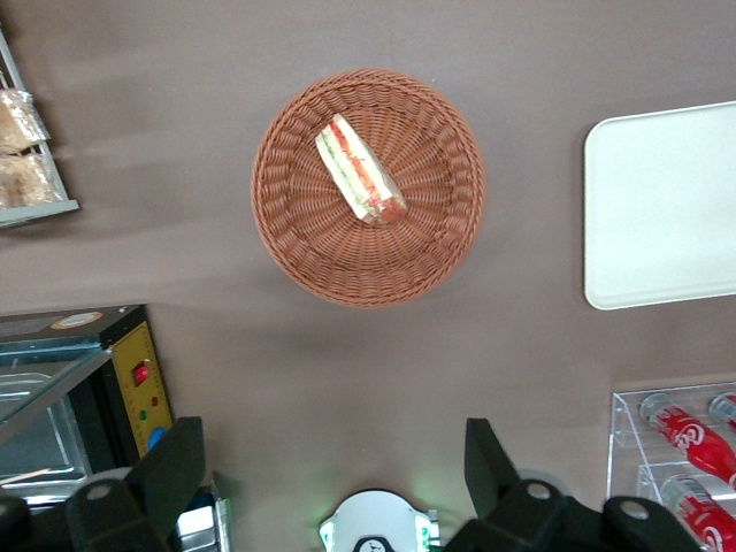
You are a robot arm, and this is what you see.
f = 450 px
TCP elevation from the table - 47.7 centimetres
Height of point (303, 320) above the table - 0.0 centimetres
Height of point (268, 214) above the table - 4.2 centimetres
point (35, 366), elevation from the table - 13.9 centimetres
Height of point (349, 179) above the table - 10.1 centimetres
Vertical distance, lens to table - 61.9 centimetres
